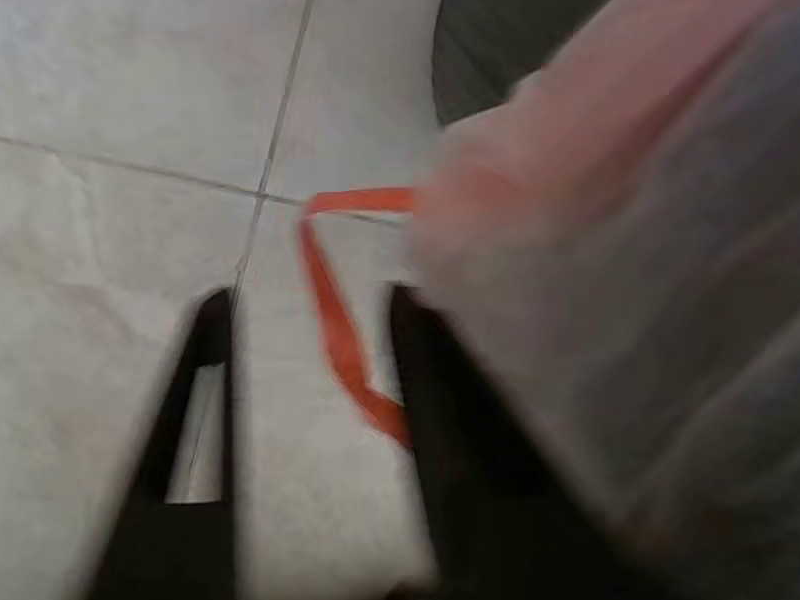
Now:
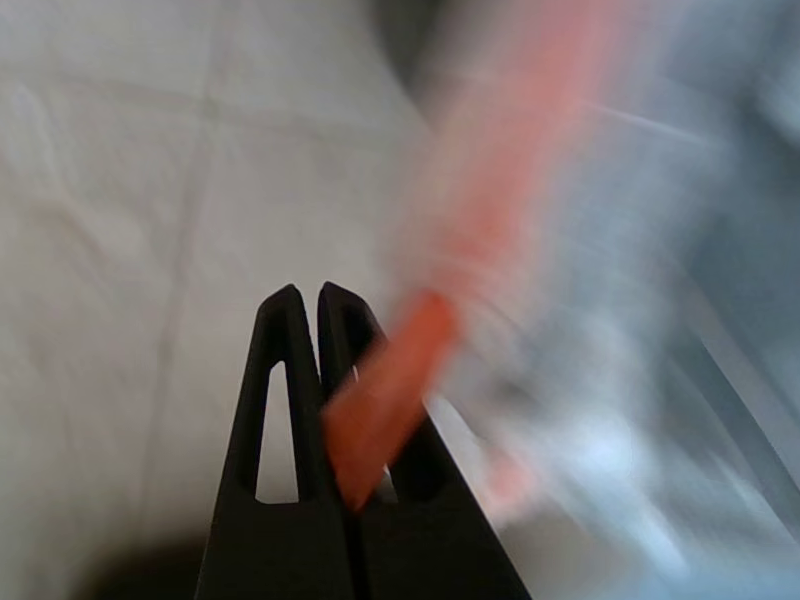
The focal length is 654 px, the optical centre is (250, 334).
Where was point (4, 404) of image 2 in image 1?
[21, 478]
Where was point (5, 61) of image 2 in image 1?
[43, 138]
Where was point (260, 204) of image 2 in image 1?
[306, 293]
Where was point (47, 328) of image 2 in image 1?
[70, 405]
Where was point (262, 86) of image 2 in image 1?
[316, 174]
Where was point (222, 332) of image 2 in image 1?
[256, 420]
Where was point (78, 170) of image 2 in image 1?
[113, 250]
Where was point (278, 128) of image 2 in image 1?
[331, 217]
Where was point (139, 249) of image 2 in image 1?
[172, 332]
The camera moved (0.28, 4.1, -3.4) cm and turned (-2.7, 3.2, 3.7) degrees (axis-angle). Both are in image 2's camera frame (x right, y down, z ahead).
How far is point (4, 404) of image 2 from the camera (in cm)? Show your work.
Same point in image 1: (21, 478)
Lens distortion: small
With the camera's turn undone = (21, 478) rotated by (2.7, -3.2, -3.7) degrees = (-9, 464)
Parallax in y = 464 − 404 = 60 px
Pixels from centre = 464 − 334 = 130 px
Depth = (focal length × move down − pixels from centre × move ahead) ÷ parallax = (654 × 4.1 − 130 × (-3.4)) ÷ 60 = (2681.4 − (-442)) ÷ 60 = 3123.4 ÷ 60 = 52.1 cm
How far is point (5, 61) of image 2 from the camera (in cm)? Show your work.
Same point in image 1: (43, 138)
Lens distortion: small
With the camera's turn undone = (43, 138) rotated by (2.7, -3.2, -3.7) degrees = (-15, 115)
Parallax in y = 115 − 61 = 54 px
Pixels from centre = 115 − 334 = -219 px
Depth = (focal length × move down − pixels from centre × move ahead) ÷ parallax = (654 × 4.1 − (-219) × (-3.4)) ÷ 54 = (2681.4 − 744.6) ÷ 54 = 1936.8 ÷ 54 = 35.9 cm
